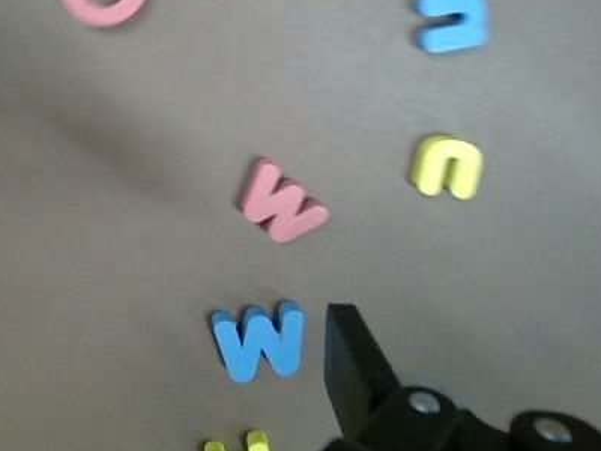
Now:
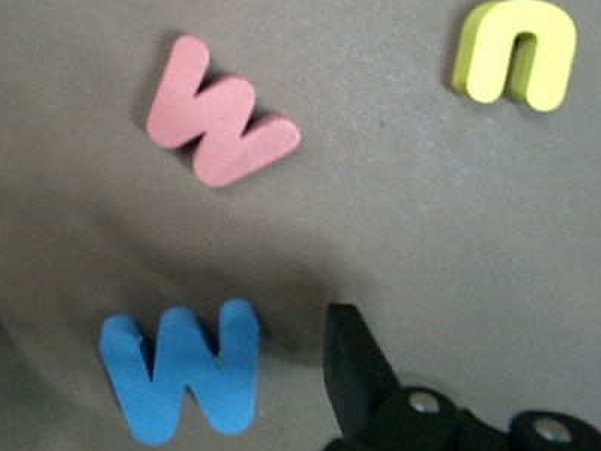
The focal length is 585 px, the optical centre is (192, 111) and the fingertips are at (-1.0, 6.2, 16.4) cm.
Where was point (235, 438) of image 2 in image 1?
[288, 378]
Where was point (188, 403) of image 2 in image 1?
[262, 359]
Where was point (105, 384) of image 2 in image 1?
[216, 348]
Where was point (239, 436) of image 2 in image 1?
[290, 378]
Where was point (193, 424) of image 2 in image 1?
[265, 371]
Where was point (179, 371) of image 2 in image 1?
[258, 341]
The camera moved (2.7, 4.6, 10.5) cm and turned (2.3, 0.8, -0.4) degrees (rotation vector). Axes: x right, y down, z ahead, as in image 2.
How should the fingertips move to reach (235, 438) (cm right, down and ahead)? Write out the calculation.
Match in image 1: (288, 378)
Lens distortion: small
Corrected for the turn = (288, 378) rotated by (-2.3, -0.8, 0.4) degrees = (279, 407)
Parallax in x = 279 - 235 = 44 px
Pixels from centre = 279 - 192 = 87 px
Depth = (focal length * move right - pixels from centre * move ahead) / parallax = (585 * 2.7 - 87 * 10.5) / 44 = (1579.5 - 913.5) / 44 = 666 / 44 = 15.1 cm
Right of the camera = (x - centre x) * depth / focal length = (235 - 192) * 15.1 / 585 = 1.1 cm
Down from the camera = (y - centre y) * depth / focal length = (438 - 111) * 15.1 / 585 = 8.4 cm
Offset = (right, down, depth) - fingertips = (1.1, 8.4, 15.1) - (-1.0, 6.2, 16.4) = (2.1, 2.2, -1.3) cm
If I closed now, would that point be between the fingertips? no
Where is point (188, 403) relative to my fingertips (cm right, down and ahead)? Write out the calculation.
Match in image 1: (262, 359)
Lens distortion: small
Corrected for the turn = (262, 359) rotated by (-2.3, -0.8, 0.4) degrees = (253, 387)
Parallax in x = 253 - 188 = 65 px
Pixels from centre = 253 - 192 = 61 px
Depth = (focal length * move right - pixels from centre * move ahead) / parallax = (585 * 2.7 - 61 * 10.5) / 65 = (1579.5 - 640.5) / 65 = 939 / 65 = 14.4 cm
Right of the camera = (x - centre x) * depth / focal length = (188 - 192) * 14.4 / 585 = -0.1 cm
Down from the camera = (y - centre y) * depth / focal length = (403 - 111) * 14.4 / 585 = 7.2 cm
Offset = (right, down, depth) - fingertips = (-0.1, 7.2, 14.4) - (-1.0, 6.2, 16.4) = (0.9, 1.0, -2.0) cm
If I closed now, would that point be between the fingertips? yes
